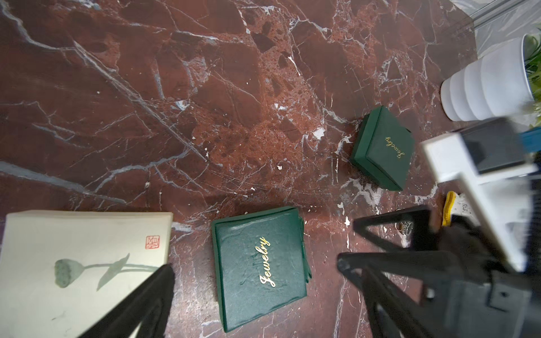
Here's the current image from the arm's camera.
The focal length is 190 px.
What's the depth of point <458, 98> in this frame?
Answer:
38.4 cm
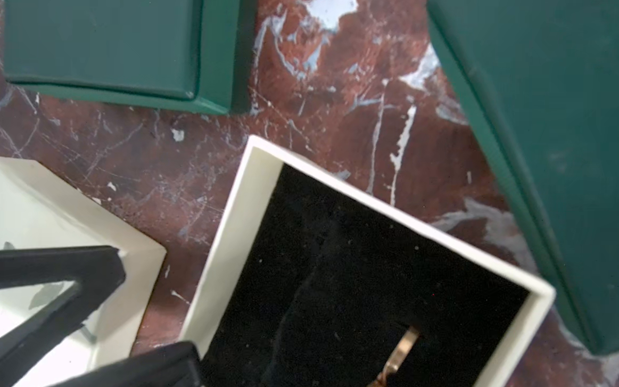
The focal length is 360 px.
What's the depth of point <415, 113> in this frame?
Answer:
12.1 cm
